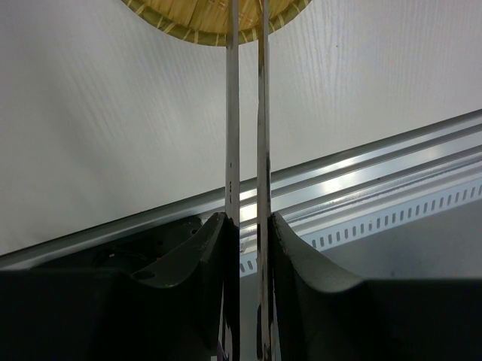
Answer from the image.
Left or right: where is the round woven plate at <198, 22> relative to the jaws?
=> Hmm, left.
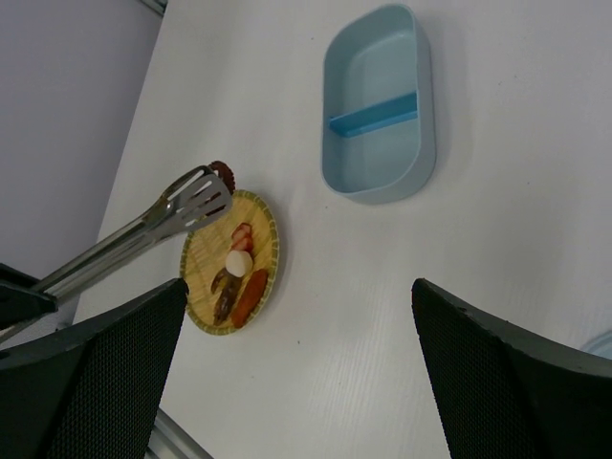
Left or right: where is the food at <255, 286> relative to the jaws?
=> Hmm, left.
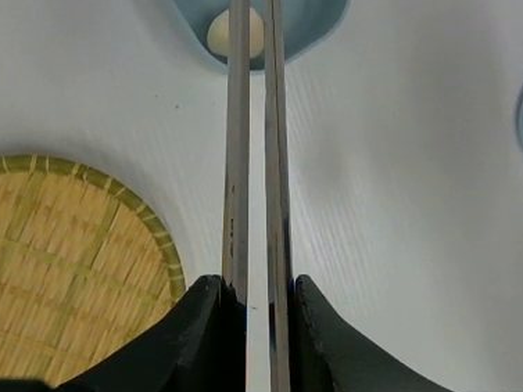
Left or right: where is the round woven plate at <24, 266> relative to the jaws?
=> Hmm, left.
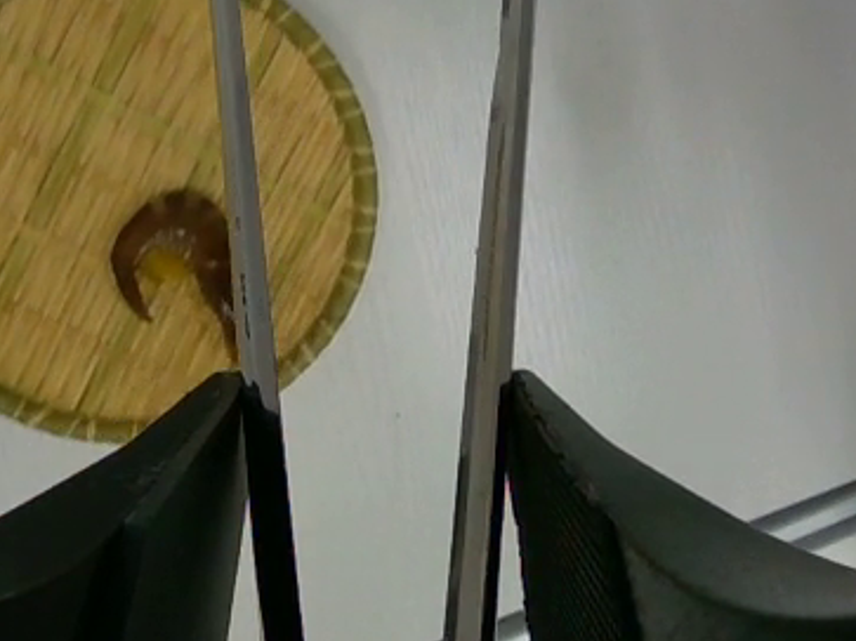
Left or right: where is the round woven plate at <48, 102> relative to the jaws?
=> Hmm, left.
